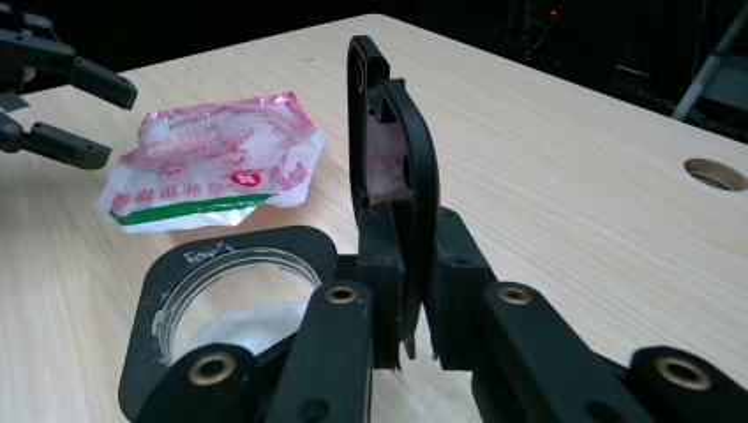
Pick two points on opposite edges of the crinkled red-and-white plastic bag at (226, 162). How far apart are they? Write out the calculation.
Actual size ≈ 13.8 cm
Edge pixels: (108, 179), (320, 150)
Apparent size = √((320 − 108)² + (179 − 150)²) = 214 px
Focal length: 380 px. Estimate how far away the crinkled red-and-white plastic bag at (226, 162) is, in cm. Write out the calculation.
Depth = focal length × actual size / apparent size = 380 × 13.8 / 214 = 24.5 cm
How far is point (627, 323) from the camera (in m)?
0.229
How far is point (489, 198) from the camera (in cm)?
31.1
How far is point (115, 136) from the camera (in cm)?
36.1
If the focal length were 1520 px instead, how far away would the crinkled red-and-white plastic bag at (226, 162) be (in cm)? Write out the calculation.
Depth = focal length × actual size / apparent size = 1520 × 13.8 / 214 = 98.0 cm
